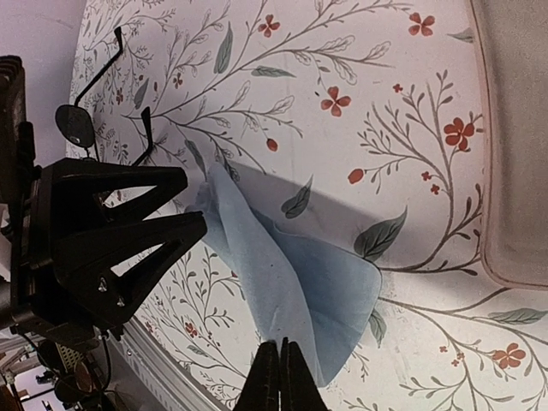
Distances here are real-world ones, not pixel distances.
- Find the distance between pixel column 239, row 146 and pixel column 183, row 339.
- Roughly 7 inches.
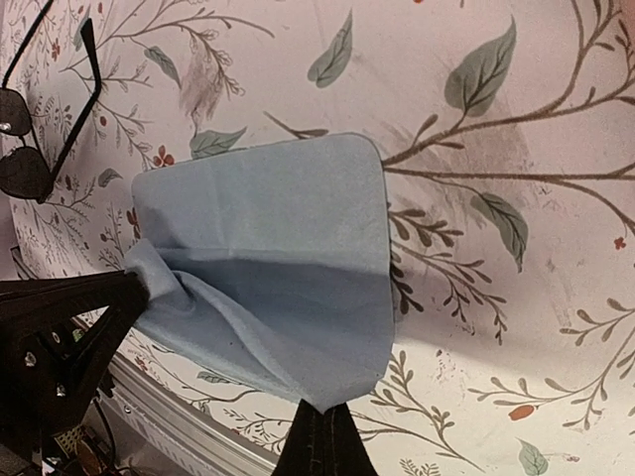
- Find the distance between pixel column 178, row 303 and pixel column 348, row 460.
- Roughly 4 inches.
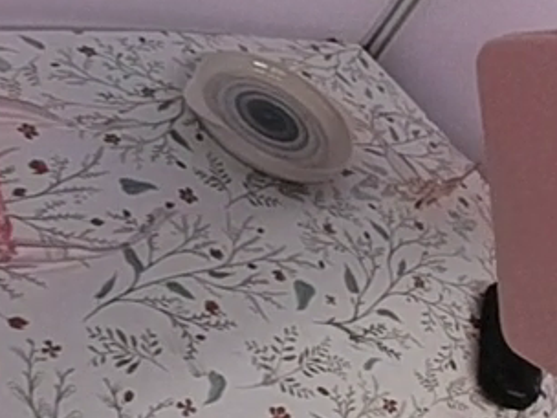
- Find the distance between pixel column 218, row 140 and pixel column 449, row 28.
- Roughly 20 inches.
